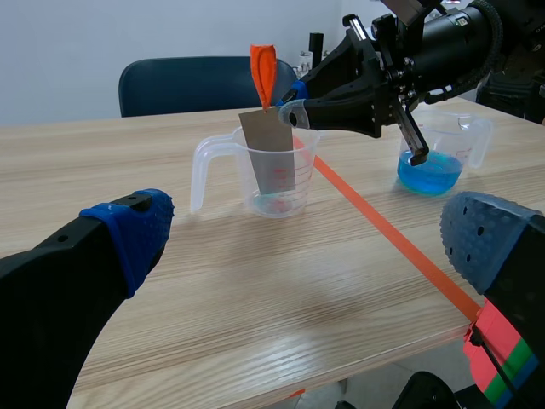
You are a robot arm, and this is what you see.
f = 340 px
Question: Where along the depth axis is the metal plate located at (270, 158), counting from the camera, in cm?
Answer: Around 31.9 centimeters.

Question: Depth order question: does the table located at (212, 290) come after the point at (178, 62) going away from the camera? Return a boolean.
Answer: False

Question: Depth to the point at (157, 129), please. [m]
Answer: Around 0.600 meters.

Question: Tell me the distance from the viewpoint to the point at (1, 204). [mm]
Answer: Around 378 millimeters.

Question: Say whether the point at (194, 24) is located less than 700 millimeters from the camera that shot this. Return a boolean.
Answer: False

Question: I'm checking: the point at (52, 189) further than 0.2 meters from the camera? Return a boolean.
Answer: True

